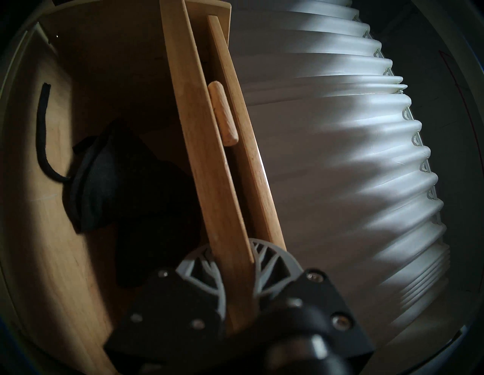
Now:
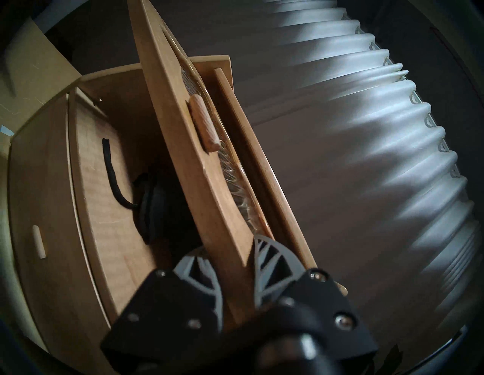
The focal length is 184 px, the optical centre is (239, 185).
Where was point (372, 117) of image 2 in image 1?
[362, 124]
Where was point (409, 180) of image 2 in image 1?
[385, 192]
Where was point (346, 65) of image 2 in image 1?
[347, 65]
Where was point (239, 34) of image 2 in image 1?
[245, 8]
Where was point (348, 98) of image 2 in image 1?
[342, 99]
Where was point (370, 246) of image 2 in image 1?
[335, 250]
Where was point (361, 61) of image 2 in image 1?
[363, 65]
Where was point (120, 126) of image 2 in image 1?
[75, 73]
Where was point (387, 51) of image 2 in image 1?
[391, 61]
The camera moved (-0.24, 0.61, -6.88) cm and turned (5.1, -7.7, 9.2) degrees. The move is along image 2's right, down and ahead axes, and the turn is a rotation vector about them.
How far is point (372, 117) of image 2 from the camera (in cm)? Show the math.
In image 1: (362, 124)
Lens distortion: too large to triangulate
Estimated depth ≈ 120.2 cm
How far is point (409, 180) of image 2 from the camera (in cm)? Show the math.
In image 1: (385, 192)
Lens distortion: too large to triangulate
Estimated depth ≈ 111.1 cm
